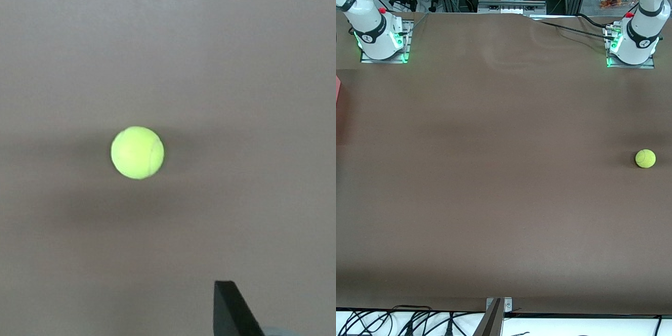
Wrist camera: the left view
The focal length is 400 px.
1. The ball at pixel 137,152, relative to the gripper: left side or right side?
right
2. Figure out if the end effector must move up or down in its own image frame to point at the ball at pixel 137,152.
up
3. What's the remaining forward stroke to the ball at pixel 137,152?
318 mm
